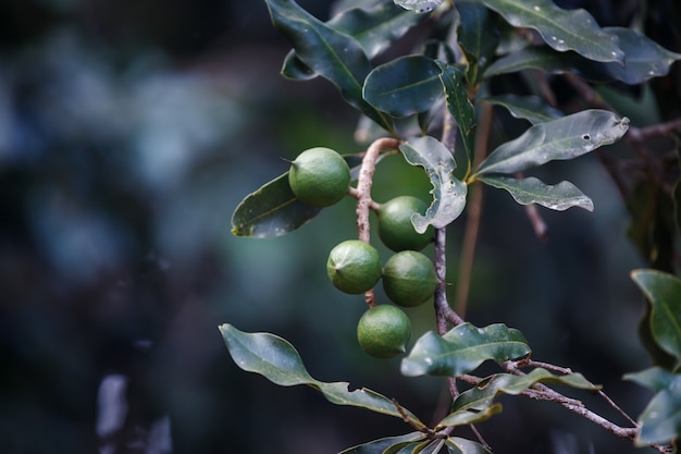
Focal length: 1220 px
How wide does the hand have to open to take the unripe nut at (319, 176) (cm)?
2.8 cm.

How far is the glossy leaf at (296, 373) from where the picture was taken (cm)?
56.3 cm.

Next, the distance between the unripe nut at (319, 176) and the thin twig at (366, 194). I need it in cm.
2.8 cm.

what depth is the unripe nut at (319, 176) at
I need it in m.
0.587 m.

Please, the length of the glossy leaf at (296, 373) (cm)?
10.1 cm.

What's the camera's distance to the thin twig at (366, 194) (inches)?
23.7 in.

